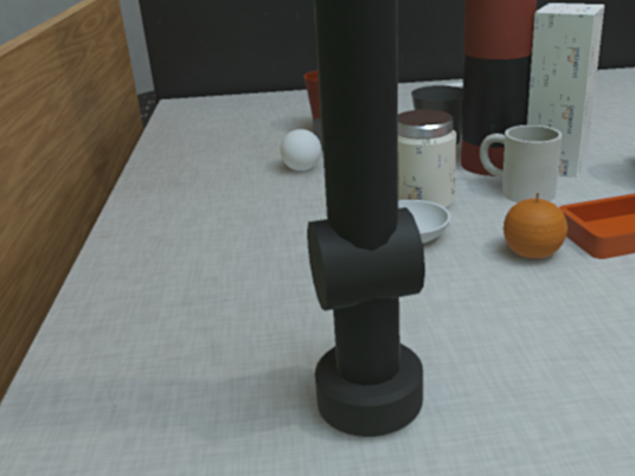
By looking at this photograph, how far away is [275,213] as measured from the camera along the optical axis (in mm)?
824

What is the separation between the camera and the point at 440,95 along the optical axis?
1029 mm

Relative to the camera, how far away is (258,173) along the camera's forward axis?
94.8cm

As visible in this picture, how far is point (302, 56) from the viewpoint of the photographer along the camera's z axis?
1333mm

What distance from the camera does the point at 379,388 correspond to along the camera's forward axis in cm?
46.6

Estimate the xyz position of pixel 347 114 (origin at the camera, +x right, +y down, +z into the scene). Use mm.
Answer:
(17, -70, 381)

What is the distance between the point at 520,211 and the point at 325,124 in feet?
1.090

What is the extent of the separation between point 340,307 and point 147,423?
0.587 feet

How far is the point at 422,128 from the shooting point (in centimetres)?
74.8

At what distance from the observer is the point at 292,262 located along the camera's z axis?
2.334 ft

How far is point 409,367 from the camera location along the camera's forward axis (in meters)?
0.484

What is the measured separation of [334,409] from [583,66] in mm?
559

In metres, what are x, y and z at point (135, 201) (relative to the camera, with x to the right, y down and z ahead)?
(-0.231, -0.046, 0.885)

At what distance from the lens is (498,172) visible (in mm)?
840

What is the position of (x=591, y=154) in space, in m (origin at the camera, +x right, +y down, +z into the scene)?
(0.390, -0.119, 0.934)
